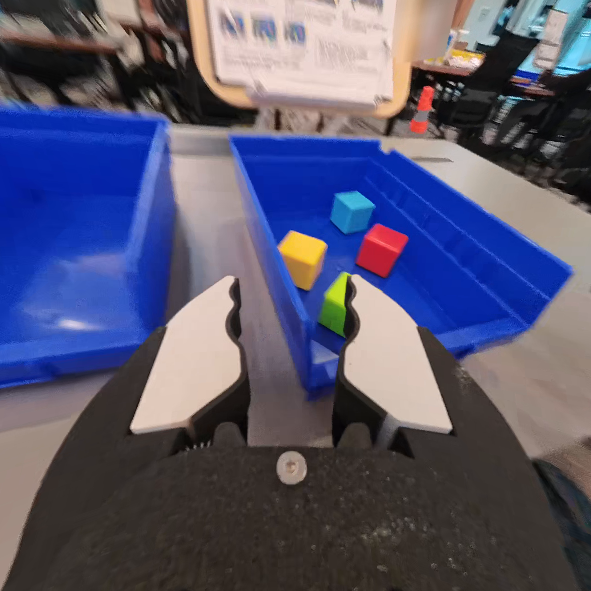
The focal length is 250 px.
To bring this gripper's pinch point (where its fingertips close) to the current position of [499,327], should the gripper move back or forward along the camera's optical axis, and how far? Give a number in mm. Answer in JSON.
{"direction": "forward", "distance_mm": 60}

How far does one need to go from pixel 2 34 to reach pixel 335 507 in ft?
8.62

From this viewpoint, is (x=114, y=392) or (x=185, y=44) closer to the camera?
(x=114, y=392)

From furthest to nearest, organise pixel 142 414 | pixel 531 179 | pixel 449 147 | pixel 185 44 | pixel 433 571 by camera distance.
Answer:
1. pixel 531 179
2. pixel 185 44
3. pixel 449 147
4. pixel 142 414
5. pixel 433 571

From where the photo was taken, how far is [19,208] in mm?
312

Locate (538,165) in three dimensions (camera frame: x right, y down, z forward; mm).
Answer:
(3063, -1639, 3126)

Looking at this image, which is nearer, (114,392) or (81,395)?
(114,392)

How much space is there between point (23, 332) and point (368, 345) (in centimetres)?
28.2

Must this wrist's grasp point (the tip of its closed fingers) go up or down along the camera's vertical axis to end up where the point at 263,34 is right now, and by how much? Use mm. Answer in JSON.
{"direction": "up", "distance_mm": 344}

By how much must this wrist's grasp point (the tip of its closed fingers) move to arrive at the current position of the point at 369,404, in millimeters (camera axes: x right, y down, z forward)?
(21, 38, -78)

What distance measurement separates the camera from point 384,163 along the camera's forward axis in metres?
0.34

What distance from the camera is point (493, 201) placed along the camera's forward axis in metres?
0.51

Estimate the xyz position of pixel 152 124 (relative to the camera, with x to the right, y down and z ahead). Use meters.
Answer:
(-0.169, -0.202, 0.292)

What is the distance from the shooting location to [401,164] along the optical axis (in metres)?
0.32

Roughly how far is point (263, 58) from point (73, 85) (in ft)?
9.22

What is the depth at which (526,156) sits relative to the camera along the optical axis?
3111mm

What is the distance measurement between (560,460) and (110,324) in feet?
1.88

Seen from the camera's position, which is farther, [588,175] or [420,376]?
[588,175]

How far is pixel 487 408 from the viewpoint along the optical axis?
0.06m

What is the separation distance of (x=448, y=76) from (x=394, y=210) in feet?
10.08

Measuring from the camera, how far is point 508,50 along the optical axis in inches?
79.69

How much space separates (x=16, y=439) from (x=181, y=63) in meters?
1.97

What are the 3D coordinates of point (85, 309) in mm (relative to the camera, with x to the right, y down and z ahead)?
(-194, 13, 229)

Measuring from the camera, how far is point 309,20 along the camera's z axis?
34.7 cm

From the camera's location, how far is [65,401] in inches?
7.06

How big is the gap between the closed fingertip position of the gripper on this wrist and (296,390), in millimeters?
106

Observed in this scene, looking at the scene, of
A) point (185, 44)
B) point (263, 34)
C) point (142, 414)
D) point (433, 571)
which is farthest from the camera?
point (185, 44)
